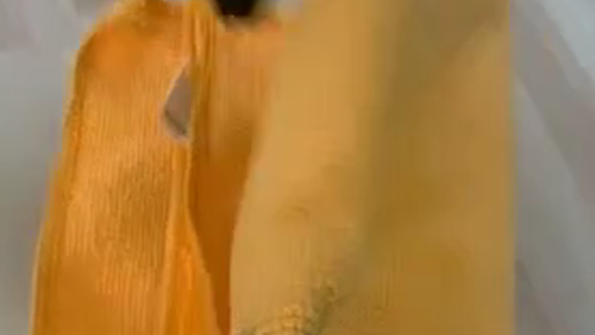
1. Find the depth of the spot at pixel (56, 179).
17 cm
2. Depth reading at the spot at pixel (235, 151)?
18 cm
3. please estimate depth for the spot at pixel (340, 84)
14 cm
